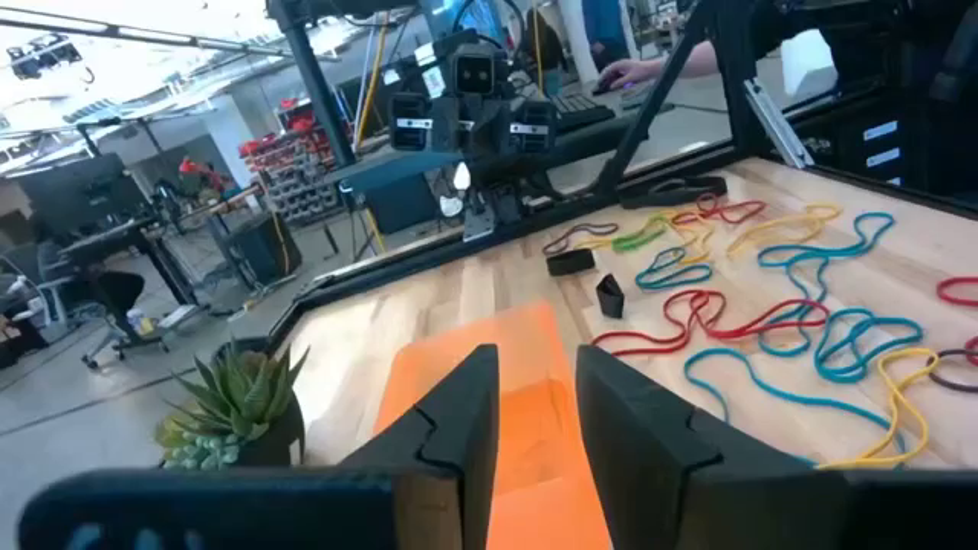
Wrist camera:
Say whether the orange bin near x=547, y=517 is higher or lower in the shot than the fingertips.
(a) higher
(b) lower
b
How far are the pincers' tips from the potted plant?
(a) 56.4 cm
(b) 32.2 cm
b
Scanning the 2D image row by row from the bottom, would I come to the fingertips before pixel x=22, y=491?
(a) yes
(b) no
b
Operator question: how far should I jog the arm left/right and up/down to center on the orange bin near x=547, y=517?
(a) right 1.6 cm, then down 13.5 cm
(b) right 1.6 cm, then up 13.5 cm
a
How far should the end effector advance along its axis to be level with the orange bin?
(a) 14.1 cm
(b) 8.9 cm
b
